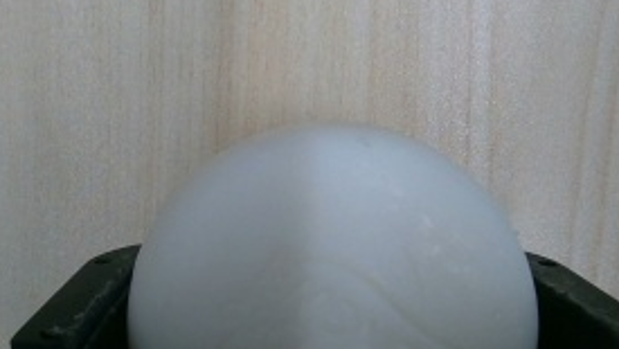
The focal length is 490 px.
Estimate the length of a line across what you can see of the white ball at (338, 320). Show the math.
Actual span: about 6.1 cm
Endpoints: (129, 320), (536, 320)
Span in the image = 536 - 129 = 407 px
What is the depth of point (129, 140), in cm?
10.5
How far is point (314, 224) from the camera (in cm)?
6.4
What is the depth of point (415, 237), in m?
0.065
